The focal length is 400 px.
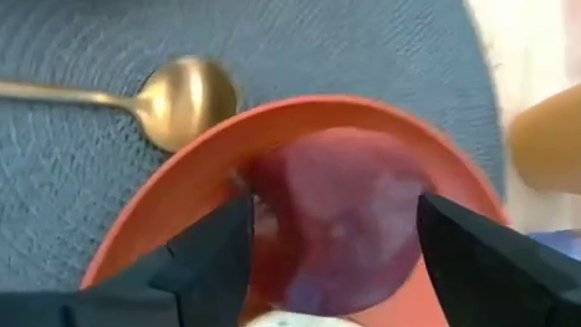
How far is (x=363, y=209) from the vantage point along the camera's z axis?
123mm

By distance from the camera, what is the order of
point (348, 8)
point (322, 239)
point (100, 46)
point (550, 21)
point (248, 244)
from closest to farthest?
point (248, 244), point (322, 239), point (100, 46), point (348, 8), point (550, 21)

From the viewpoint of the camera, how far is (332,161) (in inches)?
4.93

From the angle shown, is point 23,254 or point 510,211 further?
point 510,211

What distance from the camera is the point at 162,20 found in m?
0.167

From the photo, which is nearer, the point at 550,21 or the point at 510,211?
the point at 510,211

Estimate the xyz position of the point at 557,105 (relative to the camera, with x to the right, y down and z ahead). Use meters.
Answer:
(0.153, -0.034, 0.226)

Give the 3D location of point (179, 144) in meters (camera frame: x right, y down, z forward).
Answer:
(-0.042, -0.007, 0.154)

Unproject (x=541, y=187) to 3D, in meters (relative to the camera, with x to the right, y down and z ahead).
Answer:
(0.151, 0.014, 0.240)

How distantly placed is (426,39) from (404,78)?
3.2 cm

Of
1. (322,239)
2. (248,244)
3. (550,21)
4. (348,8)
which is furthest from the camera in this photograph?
(550,21)

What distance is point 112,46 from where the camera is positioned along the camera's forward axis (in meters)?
0.157

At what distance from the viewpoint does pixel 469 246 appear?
7.9 cm

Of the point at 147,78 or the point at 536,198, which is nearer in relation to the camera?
the point at 147,78

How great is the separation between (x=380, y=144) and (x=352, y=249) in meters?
0.035

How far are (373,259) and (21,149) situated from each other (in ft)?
0.408

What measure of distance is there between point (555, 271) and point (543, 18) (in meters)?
0.286

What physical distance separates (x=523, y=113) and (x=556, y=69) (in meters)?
0.060

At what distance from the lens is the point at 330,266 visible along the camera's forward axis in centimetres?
12.2

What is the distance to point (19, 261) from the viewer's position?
0.441 ft

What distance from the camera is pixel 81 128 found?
14.8 cm

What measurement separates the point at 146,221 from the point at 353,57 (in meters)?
0.130

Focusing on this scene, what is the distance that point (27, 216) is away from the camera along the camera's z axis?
0.137 meters
